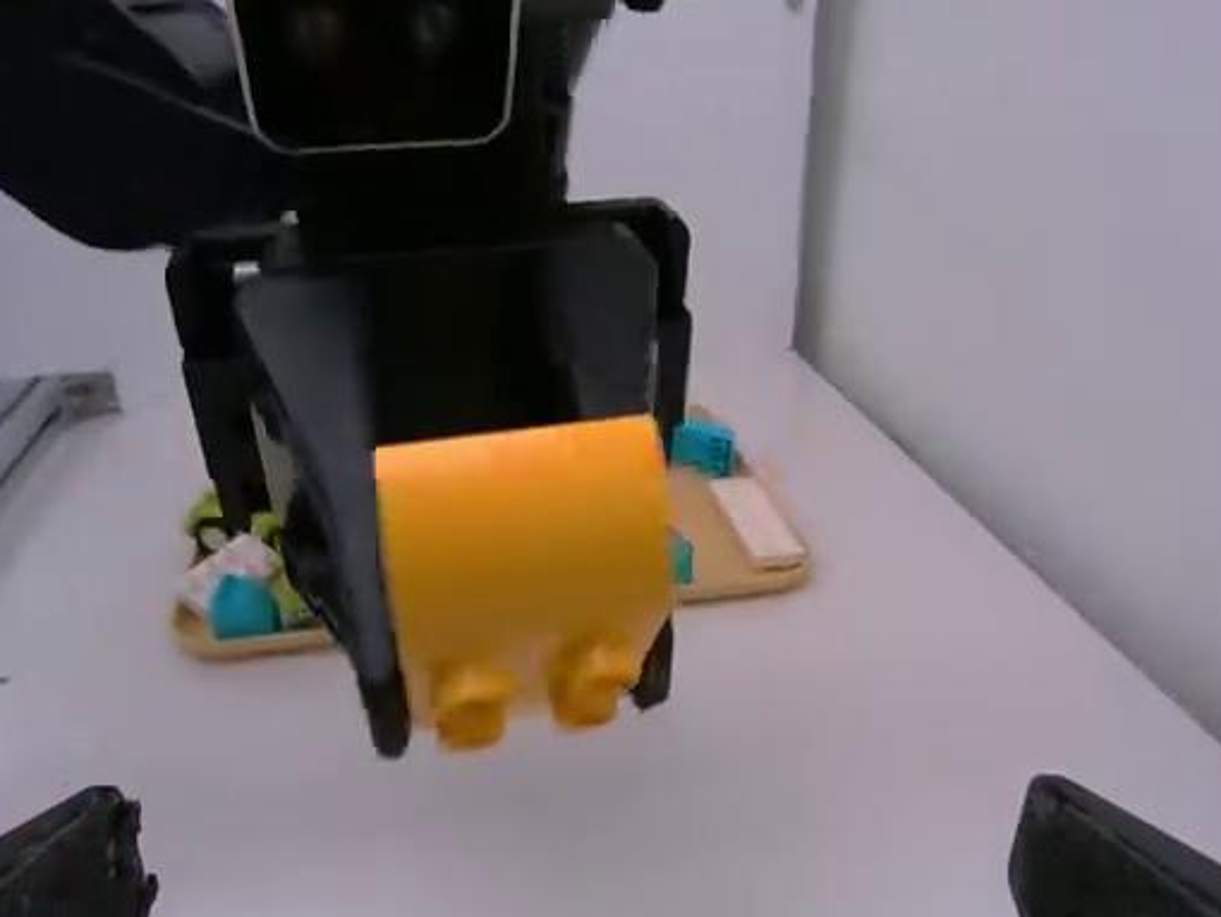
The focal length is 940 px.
Question: Sorting objects by depth in ascending order, with depth measured from the camera, which comes last, the small block at <767, 537> or the yellow block at <523, 537>?
Answer: the small block

Question: First claim: the small block at <767, 537> is nearer the camera than the yellow block at <523, 537>. Second claim: the yellow block at <523, 537> is nearer the camera than the small block at <767, 537>. Which is true, the first claim or the second claim?
Answer: the second claim

Question: Suppose the yellow block at <523, 537> and the small block at <767, 537> swapped spots. In the image, which side of the yellow block at <523, 537> would the small block at <767, 537> then be on: left or right?
Answer: left

